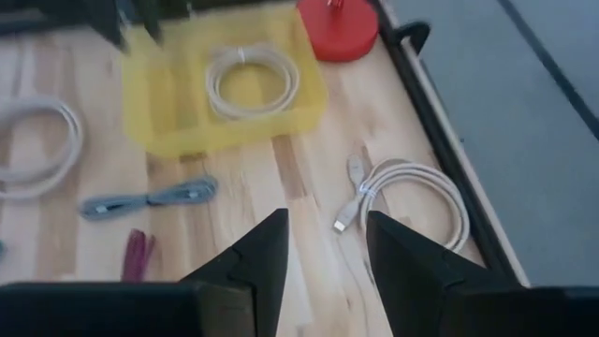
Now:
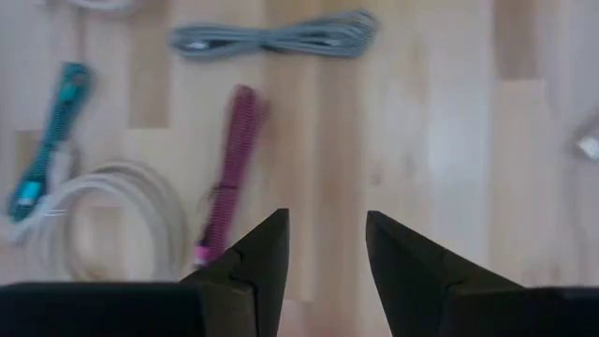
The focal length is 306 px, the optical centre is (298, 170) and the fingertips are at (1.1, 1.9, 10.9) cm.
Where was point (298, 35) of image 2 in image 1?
[171, 193]
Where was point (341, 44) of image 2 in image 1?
[198, 195]
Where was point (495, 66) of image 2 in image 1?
[285, 193]
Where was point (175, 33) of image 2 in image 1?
[82, 204]
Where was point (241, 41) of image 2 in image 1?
[132, 202]
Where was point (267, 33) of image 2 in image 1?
[150, 195]
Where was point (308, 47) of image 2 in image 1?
[178, 200]
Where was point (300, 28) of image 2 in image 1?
[172, 189]
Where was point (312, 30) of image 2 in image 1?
[180, 189]
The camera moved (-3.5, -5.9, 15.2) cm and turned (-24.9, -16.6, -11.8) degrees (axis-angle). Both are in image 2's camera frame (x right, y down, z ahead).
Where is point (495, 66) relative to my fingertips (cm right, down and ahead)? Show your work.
Match in image 1: (285, 193)
Lens distortion: small
Without the rotation = (285, 193) rotated by (24.9, 16.6, 11.8) degrees = (388, 60)
Disparity in x = 388 - 495 = -107 px
Pixels from centre = 388 - 298 = 90 px
Depth = (focal length · move right - pixels from centre · move ahead) / disparity = (306 · (-3.5) - 90 · 15.2) / (-107) = (-1071 - 1368) / (-107) = -2439 / (-107) = 22.8 cm
Right of the camera = (x - centre x) · depth / focal length = (495 - 298) · 22.8 / 306 = 14.7 cm
Down from the camera = (y - centre y) · depth / focal length = (66 - 170) · 22.8 / 306 = -7.7 cm
From the fingertips = (right, down, depth) - fingertips = (14.7, -7.7, 22.8) - (1.1, 1.9, 10.9) = (13.6, -9.6, 11.9) cm
Between the fingers? no
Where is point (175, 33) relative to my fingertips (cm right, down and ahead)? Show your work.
Match in image 1: (82, 204)
Lens distortion: small, but the shift is too small to rely on once the turn is undone
Estimated depth ≈ 25.9 cm
Right of the camera ≈ -10.6 cm
Down from the camera ≈ -11.7 cm
From the fingertips = (right, down, depth) - fingertips = (-10.6, -11.7, 25.9) - (1.1, 1.9, 10.9) = (-11.7, -13.6, 15.0) cm
Between the fingers? no
